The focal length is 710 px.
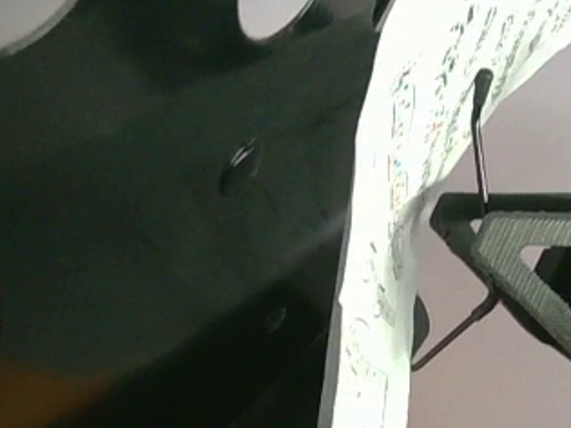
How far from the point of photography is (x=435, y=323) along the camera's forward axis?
2.480ft

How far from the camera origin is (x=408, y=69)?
5.97 inches

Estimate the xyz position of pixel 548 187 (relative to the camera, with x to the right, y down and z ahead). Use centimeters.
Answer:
(24.3, -2.5, 63.6)

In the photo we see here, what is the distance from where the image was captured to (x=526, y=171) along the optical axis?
25.63 inches

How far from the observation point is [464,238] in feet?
0.795

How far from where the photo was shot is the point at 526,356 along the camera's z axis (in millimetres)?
686

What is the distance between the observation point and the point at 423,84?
0.550ft

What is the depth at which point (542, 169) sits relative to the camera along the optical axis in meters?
0.640

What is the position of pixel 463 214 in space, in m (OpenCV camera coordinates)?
(0.063, 0.000, 0.246)

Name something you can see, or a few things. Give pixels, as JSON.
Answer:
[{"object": "thin black wire retainer", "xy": [483, 91]}]

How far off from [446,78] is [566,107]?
490mm

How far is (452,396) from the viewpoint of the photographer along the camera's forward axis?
0.745 metres
